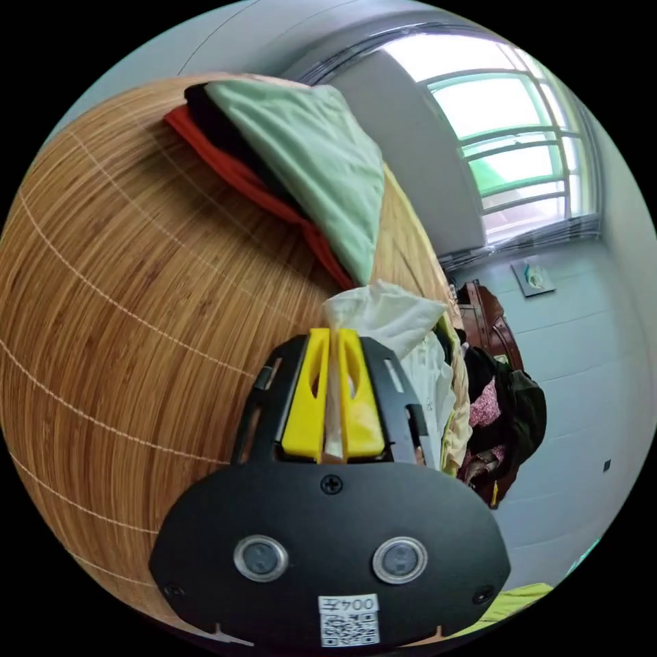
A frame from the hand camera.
<question>For this image, determine the depth of the point at x=277, y=229.</question>
<answer>It's roughly 19.9 cm from the lens.</answer>
<question>please estimate depth for the point at x=494, y=406</question>
<answer>Somewhere near 69.9 cm.</answer>
<question>Next, the distance between the point at x=495, y=329 and the point at x=300, y=359.</question>
<answer>About 251.1 cm apart.</answer>
<question>Does the point at x=300, y=359 fall at a range of less than 4 cm from the camera?</question>
<answer>no</answer>
<question>What's the depth to the point at x=235, y=212?</question>
<answer>Roughly 15.6 cm from the viewpoint.</answer>
<question>State how much farther from the camera the point at x=495, y=329 is than the point at x=473, y=463.</question>
<answer>That's about 102.9 cm.</answer>
